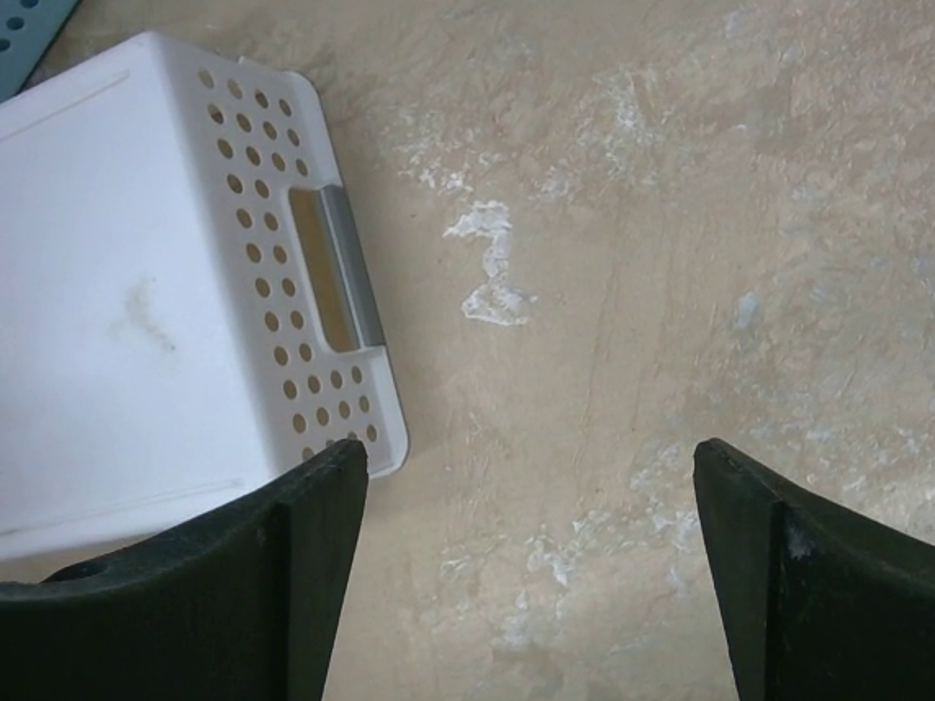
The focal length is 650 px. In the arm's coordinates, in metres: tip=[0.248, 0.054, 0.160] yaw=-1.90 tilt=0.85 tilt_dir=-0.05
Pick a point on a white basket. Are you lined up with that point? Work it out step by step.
White basket: at (172, 372)
Where the gripper would land if it went straight down: (630, 393)
Offset right in the picture ≈ -0.168 m
Offset up in the picture ≈ 0.012 m
Picture right, in the arm's axes = (cos(yaw), sin(yaw)) = (cos(-1.90), sin(-1.90)) = (-0.323, -0.946)
Picture up, in the arm's axes = (-sin(yaw), cos(yaw)) = (0.946, -0.323)
Move = offset right × picture right + offset up × picture up = -0.168 × (-0.323, -0.946) + 0.012 × (0.946, -0.323) = (0.066, 0.155) m
New position = tip + move = (0.248, 0.054) + (0.066, 0.155) = (0.314, 0.209) m
Distance to move = √(0.066² + 0.155²) = 0.168 m
Lined up (within 0.02 m)? 0.168 ≥ 0.02, so no
